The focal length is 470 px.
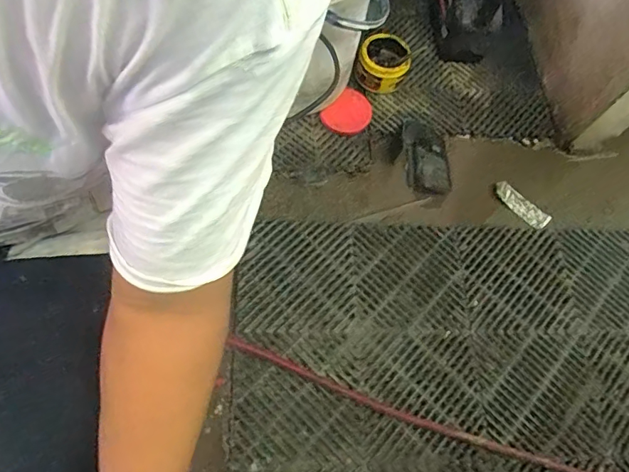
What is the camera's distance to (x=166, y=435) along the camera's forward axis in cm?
32.8

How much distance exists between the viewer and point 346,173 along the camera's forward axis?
35.52 inches

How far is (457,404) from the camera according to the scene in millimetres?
753

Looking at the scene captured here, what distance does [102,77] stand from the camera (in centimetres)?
21.6

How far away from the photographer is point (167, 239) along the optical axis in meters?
0.282

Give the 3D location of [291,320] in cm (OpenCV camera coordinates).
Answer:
(-3.8, 14.0, 77.6)

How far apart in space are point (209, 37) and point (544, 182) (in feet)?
2.929

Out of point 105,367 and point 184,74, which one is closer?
point 184,74

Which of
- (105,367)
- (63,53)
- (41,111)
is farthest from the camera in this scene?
(105,367)

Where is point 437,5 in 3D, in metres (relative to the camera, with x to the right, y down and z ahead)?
(0.251, -0.469, 0.955)

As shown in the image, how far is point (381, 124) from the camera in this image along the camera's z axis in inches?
36.59

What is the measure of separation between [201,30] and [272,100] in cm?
5.8

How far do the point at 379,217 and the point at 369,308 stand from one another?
18.0 cm

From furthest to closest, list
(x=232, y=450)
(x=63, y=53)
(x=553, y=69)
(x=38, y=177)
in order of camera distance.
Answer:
(x=553, y=69), (x=232, y=450), (x=38, y=177), (x=63, y=53)

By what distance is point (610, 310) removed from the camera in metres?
0.827

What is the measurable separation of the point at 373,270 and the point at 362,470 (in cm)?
31.5

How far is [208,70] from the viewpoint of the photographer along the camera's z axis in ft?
0.690

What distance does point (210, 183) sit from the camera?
26.5cm

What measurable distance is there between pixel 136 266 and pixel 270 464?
1.648ft

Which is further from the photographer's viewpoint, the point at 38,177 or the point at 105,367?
the point at 105,367

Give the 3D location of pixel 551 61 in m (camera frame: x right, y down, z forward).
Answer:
(0.477, -0.352, 0.947)

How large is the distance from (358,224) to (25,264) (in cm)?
56.0

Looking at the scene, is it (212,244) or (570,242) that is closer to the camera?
(212,244)
